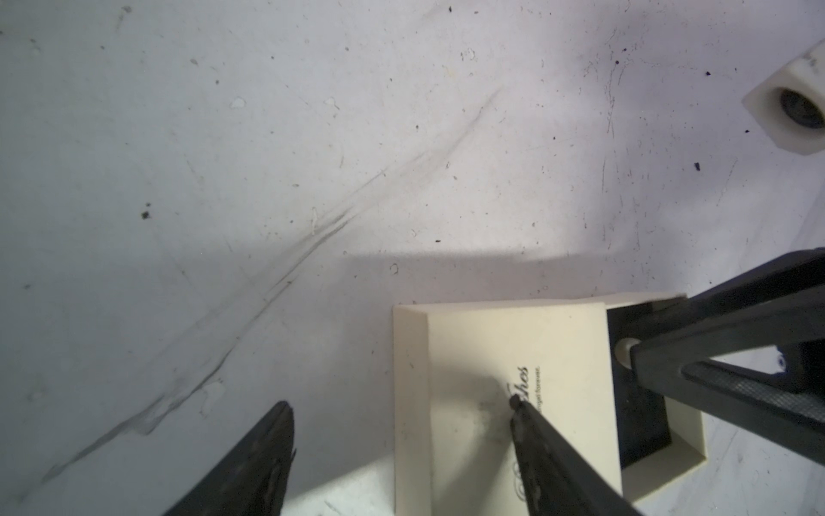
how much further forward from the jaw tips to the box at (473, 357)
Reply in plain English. Along the tool axis, the box at (473, 357) sits beyond the tool tip by 7 mm.
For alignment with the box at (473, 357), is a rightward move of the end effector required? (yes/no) Yes
